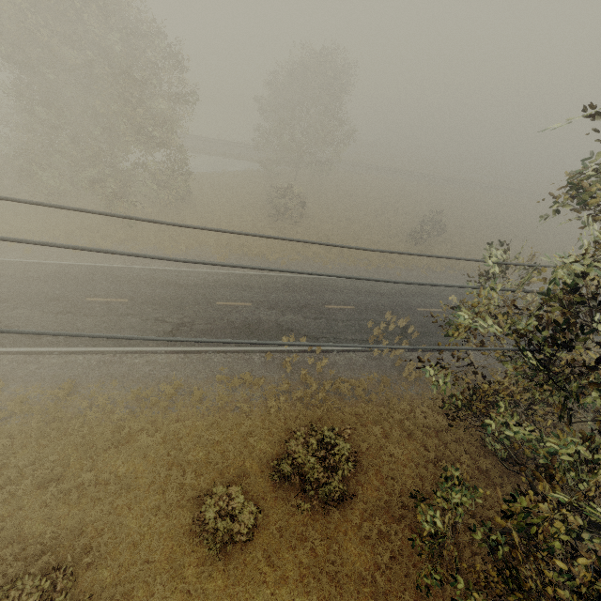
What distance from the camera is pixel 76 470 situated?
1177 centimetres

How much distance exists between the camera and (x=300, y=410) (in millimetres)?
15367

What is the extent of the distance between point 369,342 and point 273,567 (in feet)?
40.6

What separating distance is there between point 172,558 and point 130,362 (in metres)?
8.77

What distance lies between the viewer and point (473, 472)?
1472 centimetres

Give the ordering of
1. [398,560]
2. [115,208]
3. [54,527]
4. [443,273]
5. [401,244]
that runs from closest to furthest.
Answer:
[54,527] < [398,560] < [115,208] < [443,273] < [401,244]

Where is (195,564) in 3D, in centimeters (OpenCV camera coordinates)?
(-363, 916, 1041)

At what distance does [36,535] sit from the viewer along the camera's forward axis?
1022 centimetres

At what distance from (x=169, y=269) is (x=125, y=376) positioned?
879 centimetres

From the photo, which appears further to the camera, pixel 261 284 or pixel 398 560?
pixel 261 284

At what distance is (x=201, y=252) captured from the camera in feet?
78.1

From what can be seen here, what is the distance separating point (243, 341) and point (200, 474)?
10967 mm

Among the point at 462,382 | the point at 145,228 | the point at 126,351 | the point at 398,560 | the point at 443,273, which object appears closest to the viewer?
the point at 398,560

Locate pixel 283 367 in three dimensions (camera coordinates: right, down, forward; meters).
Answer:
(-0.98, 3.77, 16.89)

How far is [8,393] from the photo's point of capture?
13.3 meters

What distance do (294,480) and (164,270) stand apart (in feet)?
52.3

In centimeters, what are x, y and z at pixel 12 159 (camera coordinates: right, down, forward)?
(-2098, -1030, 2191)

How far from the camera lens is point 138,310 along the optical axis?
17797 millimetres

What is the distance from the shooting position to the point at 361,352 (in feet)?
62.0

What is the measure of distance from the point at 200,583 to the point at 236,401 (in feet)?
21.8

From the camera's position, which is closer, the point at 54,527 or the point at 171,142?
the point at 54,527

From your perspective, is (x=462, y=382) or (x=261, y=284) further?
(x=261, y=284)

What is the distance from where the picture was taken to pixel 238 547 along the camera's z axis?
36.0ft
